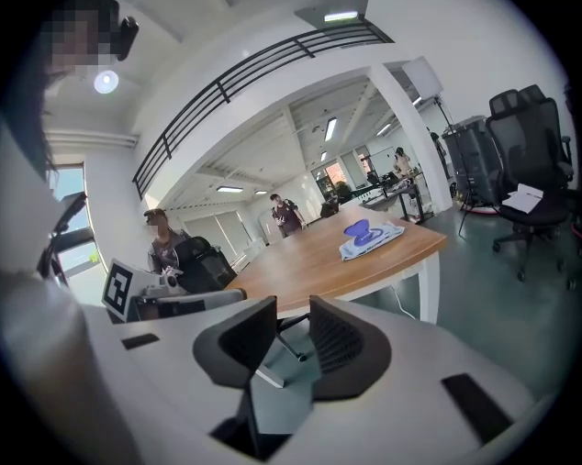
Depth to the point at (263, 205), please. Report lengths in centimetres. Looking through the camera, the point at (263, 205) is about 574.0 centimetres away.
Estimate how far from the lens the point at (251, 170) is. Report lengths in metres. Seen from the camera, the point at (251, 170) lies at a depth of 4.044 metres.
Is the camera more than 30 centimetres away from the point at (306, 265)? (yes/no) Yes
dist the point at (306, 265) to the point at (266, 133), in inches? The actual distance between the point at (306, 265) and the point at (266, 133) is close to 117.8 inches.
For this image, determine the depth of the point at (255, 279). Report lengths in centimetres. The z-distance from the camera to the point at (255, 279) is 72.2 centimetres.
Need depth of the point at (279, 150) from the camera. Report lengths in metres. The range from the camera to the point at (279, 150) is 3.582 metres.
